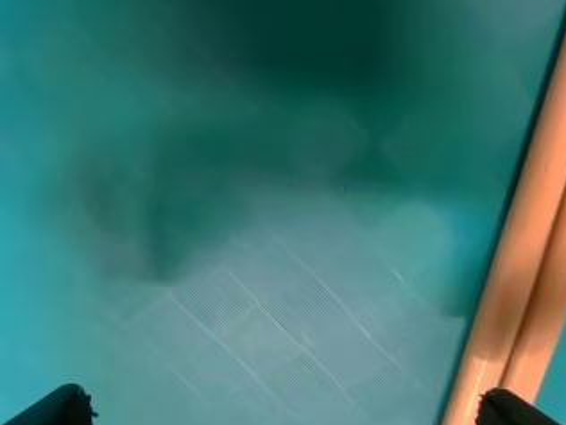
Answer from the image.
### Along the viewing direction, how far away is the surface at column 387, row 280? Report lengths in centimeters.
The range from the camera to the surface at column 387, row 280 is 11.2 cm.

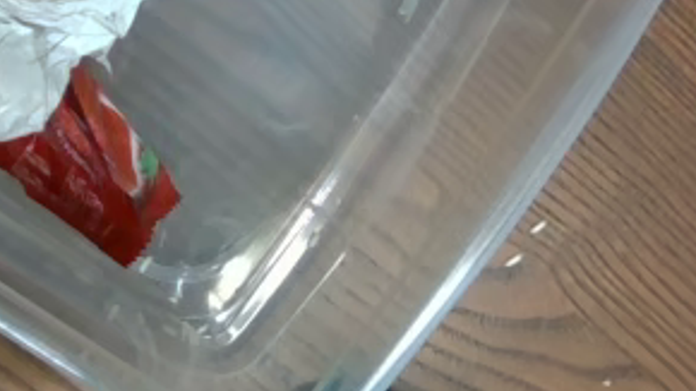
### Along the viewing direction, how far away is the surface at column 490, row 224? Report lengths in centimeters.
The range from the camera to the surface at column 490, row 224 is 17.4 cm.

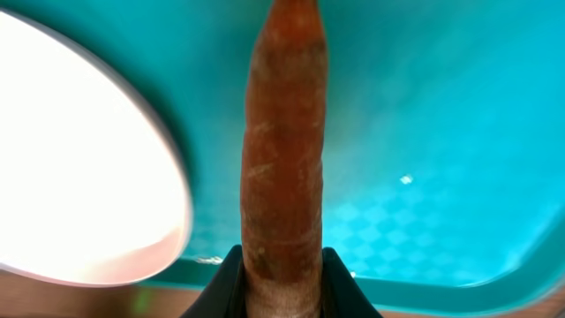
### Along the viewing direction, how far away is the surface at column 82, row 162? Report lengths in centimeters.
The range from the camera to the surface at column 82, row 162 is 17.0 cm.

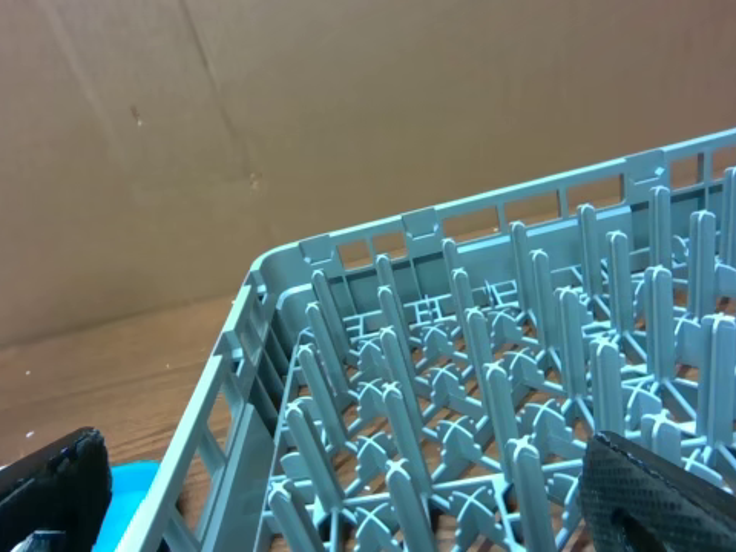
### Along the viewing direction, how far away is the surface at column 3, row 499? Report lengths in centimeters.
The range from the camera to the surface at column 3, row 499 is 6.5 cm.

